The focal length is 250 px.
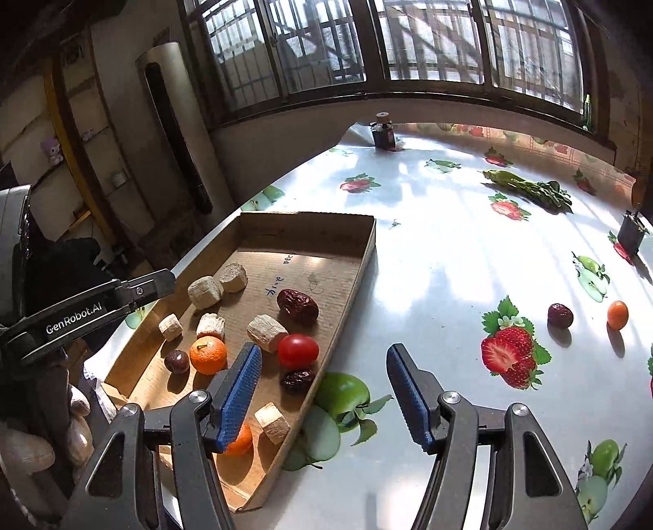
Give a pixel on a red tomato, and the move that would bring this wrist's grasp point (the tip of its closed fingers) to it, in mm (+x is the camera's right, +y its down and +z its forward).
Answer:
(297,350), offset (-20, 16, 56)

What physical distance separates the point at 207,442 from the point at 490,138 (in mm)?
745

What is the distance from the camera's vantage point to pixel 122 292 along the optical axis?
0.346ft

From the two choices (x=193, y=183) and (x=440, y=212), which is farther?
(x=193, y=183)

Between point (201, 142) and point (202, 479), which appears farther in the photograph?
point (201, 142)

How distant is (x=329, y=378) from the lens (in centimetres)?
19.1

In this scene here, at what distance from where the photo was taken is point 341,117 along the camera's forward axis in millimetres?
1183

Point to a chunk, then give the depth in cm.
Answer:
[267,332], 20.0 cm

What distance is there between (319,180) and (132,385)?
47.3cm

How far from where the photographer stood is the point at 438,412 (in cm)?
6.9

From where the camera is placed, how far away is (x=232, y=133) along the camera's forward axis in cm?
157.7

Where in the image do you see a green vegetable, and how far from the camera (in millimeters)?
[526, 189], 315 millimeters

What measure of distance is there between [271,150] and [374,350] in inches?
67.76

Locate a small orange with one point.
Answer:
(617,314)

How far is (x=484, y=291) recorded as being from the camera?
8.47 inches

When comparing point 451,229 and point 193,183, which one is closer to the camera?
point 451,229

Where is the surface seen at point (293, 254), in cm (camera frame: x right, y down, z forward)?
(-3.6, -3.4, 30.9)

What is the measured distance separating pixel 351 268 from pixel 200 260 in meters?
0.194

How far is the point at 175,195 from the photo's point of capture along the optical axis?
1622mm

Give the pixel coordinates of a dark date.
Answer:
(559, 315)

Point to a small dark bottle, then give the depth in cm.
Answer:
(383,133), 54.8 cm

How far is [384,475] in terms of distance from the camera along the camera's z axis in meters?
0.127

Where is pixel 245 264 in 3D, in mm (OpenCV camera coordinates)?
(-101, -22, 315)
